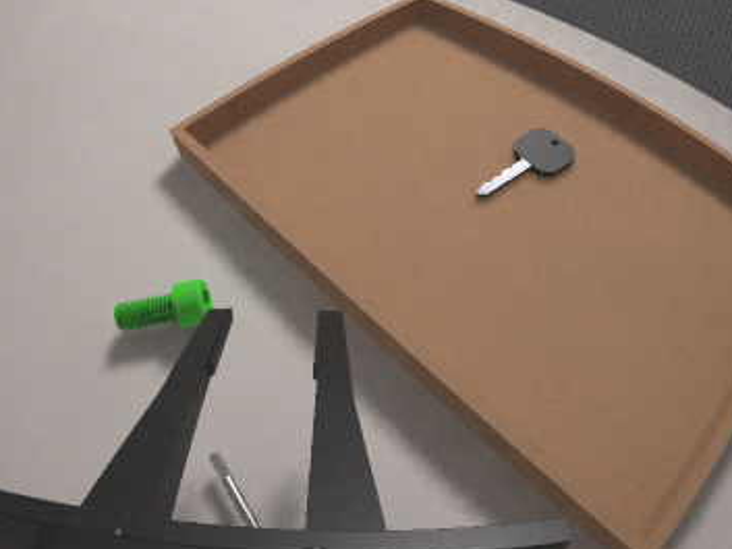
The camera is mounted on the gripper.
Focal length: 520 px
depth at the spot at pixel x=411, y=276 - 21.0cm
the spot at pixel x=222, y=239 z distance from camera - 23.1cm
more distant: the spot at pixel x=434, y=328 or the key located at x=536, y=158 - the key located at x=536, y=158
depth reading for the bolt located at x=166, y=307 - 19.6cm
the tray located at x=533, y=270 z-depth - 20.7cm
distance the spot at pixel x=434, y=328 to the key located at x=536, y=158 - 10.2cm
